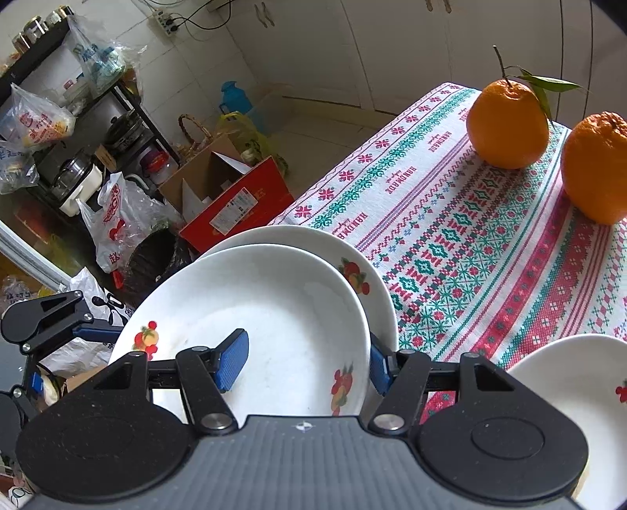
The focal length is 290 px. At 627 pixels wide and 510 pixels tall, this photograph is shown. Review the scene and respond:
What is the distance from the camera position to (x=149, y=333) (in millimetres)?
179

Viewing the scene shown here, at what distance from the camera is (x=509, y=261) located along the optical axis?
0.173 meters

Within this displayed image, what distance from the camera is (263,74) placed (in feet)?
4.670

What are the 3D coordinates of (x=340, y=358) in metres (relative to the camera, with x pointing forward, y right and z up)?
(0.142, 0.019, -0.045)

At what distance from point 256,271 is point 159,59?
1.619 m

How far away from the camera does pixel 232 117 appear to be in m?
1.051

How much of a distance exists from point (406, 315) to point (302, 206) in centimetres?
14.0

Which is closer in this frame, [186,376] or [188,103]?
[186,376]

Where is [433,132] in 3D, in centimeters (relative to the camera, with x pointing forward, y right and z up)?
(26.3, 13.7, 14.5)

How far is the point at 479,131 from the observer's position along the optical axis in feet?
0.648

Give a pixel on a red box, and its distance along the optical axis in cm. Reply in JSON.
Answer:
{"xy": [243, 204], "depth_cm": 75.3}

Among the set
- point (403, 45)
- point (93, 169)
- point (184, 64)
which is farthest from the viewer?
point (184, 64)

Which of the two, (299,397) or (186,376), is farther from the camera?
(299,397)

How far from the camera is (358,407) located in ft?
0.361

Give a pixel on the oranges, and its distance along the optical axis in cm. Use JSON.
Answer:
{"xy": [510, 122], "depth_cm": 16.8}

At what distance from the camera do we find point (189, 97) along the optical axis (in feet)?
4.387

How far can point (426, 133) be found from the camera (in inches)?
10.46

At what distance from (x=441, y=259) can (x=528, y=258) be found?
70 mm

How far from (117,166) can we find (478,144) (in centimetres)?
141.1
